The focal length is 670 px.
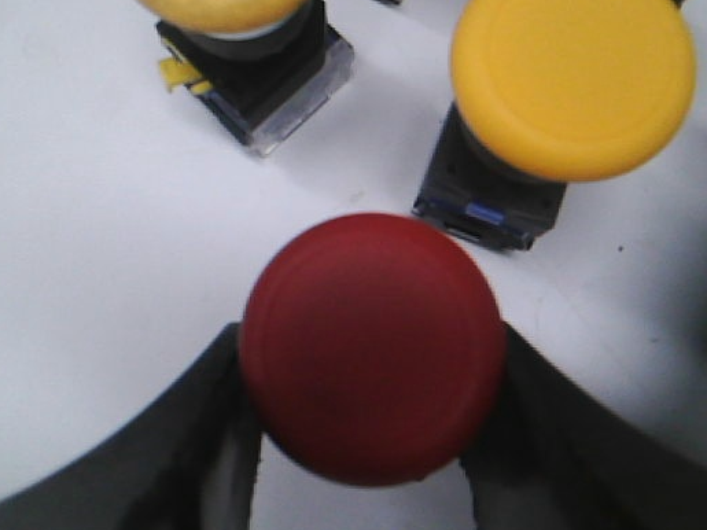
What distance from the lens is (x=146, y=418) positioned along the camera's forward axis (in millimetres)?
88

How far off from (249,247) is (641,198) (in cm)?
10.4

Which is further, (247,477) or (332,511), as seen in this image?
(332,511)

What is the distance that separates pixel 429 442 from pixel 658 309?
102 mm

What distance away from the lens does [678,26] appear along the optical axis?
10.3 centimetres

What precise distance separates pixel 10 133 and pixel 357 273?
0.124 meters

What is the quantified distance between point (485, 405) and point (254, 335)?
0.035 metres

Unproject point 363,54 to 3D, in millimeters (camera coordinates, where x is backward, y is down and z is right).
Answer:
(-181, -58, 3)

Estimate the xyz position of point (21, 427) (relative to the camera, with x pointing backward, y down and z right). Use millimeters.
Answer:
(-169, 39, -80)

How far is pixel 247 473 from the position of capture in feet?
0.369

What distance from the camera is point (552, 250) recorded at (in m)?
0.175

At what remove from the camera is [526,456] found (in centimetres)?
9.4

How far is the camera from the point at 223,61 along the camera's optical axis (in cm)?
13.8

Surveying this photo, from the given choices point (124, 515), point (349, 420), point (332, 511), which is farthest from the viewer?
point (332, 511)

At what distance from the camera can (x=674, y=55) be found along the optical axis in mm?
102

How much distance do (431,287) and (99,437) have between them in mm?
106

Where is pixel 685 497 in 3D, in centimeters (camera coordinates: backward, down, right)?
(-6.9, 2.3, 3.3)

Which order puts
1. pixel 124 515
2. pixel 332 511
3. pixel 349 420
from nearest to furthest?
pixel 124 515 < pixel 349 420 < pixel 332 511

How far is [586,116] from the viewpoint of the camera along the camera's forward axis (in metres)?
0.101

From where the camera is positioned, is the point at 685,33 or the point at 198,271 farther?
the point at 198,271

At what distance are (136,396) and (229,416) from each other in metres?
0.077

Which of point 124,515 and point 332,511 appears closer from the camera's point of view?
point 124,515

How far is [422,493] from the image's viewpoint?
6.58 inches
